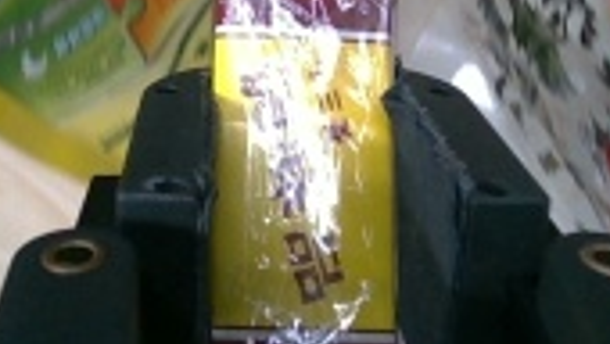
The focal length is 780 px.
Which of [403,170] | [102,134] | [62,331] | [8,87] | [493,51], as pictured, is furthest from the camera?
[493,51]

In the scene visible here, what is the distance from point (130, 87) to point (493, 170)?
152mm

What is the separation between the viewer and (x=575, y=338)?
0.066 meters

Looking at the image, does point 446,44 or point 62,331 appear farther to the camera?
point 446,44

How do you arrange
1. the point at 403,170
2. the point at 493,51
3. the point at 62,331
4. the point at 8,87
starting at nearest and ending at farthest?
the point at 62,331 → the point at 403,170 → the point at 8,87 → the point at 493,51

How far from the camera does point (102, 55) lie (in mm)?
200

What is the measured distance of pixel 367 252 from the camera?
9.6 centimetres

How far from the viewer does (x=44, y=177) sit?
0.357 meters

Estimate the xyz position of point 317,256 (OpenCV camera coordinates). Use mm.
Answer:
(1, 10, 95)

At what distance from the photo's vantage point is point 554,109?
22.5 cm

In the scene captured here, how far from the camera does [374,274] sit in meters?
0.096

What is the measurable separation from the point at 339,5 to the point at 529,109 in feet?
0.541

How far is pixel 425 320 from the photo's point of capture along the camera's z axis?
87 mm

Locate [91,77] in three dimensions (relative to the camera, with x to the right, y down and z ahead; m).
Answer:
(-0.056, -0.025, 0.199)

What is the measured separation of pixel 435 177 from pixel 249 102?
2.6cm

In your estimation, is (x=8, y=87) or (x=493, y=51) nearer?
(x=8, y=87)

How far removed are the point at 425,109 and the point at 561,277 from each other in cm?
2.8

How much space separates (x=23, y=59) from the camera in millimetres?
177

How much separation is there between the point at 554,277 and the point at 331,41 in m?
0.042

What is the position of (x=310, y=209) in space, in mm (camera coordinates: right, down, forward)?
(0, 4, 95)

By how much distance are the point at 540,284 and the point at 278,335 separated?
33mm

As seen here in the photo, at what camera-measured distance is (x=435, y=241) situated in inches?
3.29
